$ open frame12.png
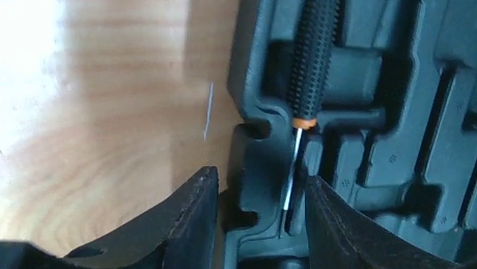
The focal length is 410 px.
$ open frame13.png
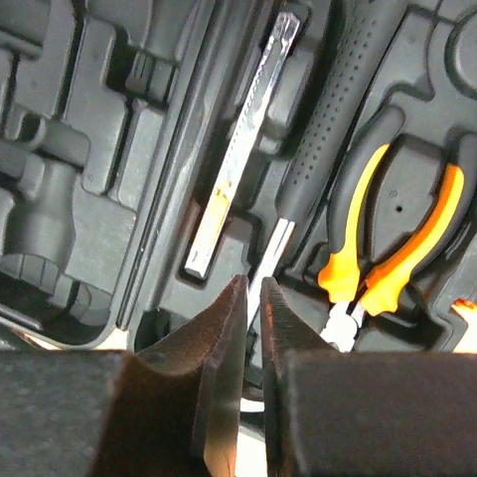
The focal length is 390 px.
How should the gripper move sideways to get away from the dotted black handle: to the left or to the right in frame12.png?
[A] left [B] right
A

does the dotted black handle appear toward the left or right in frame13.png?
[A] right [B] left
A

